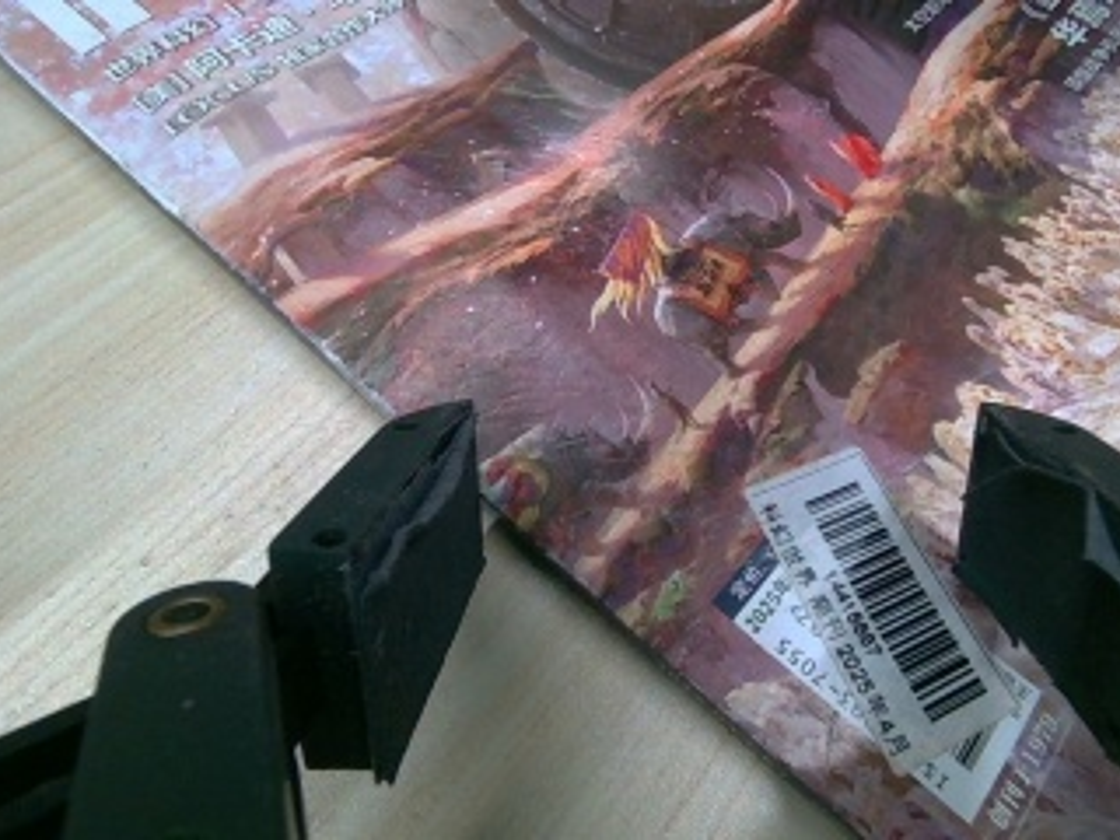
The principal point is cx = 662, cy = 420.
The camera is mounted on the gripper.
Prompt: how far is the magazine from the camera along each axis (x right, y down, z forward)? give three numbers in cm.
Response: 1.1, -3.2, 12.9

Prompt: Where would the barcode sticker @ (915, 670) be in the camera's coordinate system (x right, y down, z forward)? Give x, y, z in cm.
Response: 3.4, 3.3, 10.0

